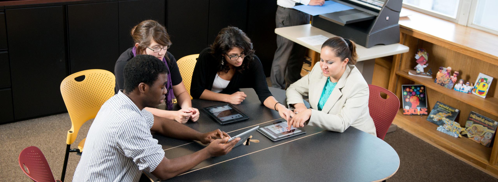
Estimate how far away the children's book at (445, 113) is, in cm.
391.4
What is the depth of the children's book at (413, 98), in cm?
410.9
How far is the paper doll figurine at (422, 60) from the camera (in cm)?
396.3
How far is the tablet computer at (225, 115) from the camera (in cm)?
242.0
